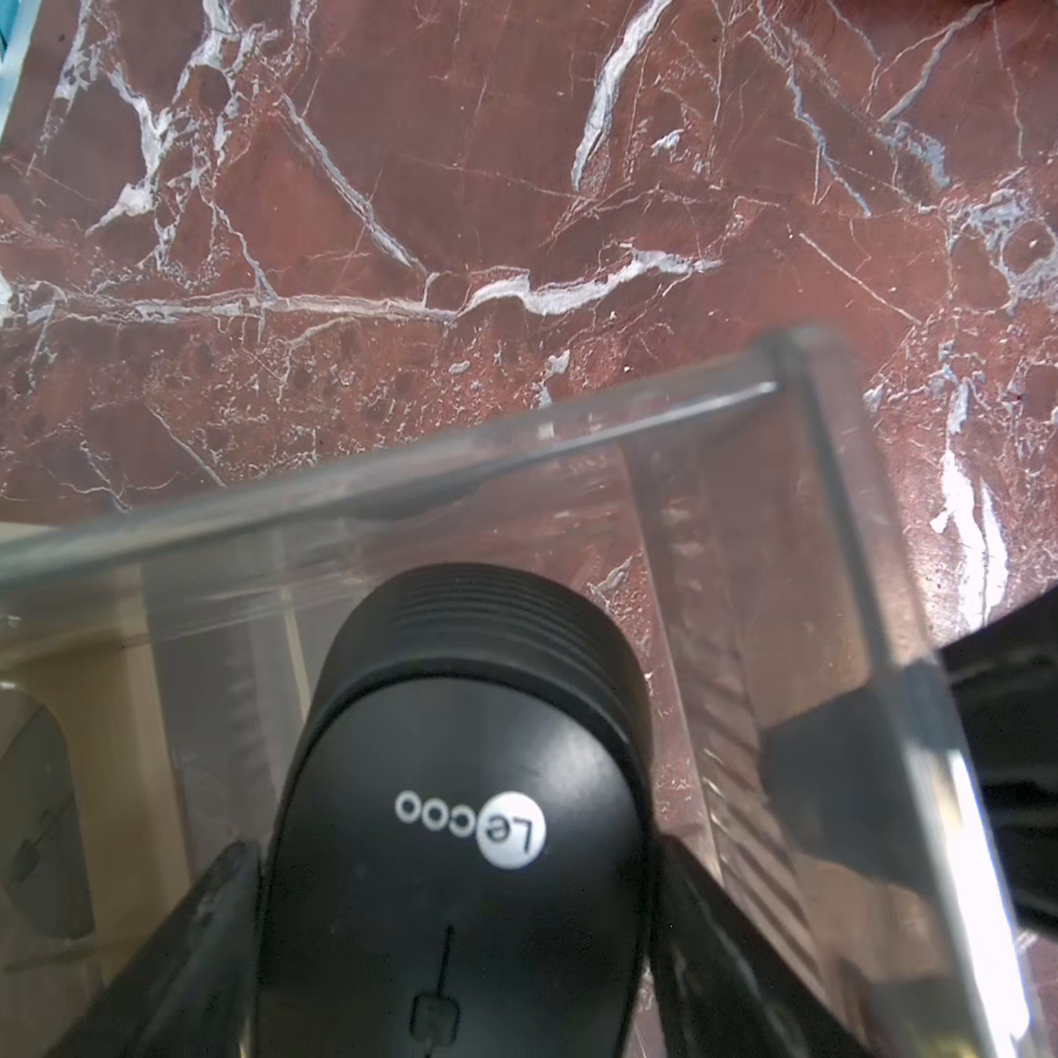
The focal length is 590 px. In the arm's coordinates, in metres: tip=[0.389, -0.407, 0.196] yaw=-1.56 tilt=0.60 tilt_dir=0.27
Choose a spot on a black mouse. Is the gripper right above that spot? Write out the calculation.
Black mouse: pixel (455, 733)
Going straight down, the gripper lands at: (449, 861)
Error right in the image ≈ 0.003 m
Error up in the image ≈ 0.022 m
Image right, in the arm's axes = (cos(yaw), sin(yaw)) = (cos(-1.56), sin(-1.56)) = (0.011, -1.000)
Image up, in the arm's axes = (-sin(yaw), cos(yaw)) = (1.000, 0.011)
Move = error right · image right + error up · image up = 0.003 · (0.011, -1.000) + 0.022 · (1.000, 0.011) = (0.022, -0.003) m
Target = tip + move = (0.389, -0.407) + (0.022, -0.003) = (0.411, -0.410) m
Length of the move = √(0.022² + (-0.003)²) = 0.022 m
Lined up (within 0.02 m)? 0.022 ≥ 0.02, so no
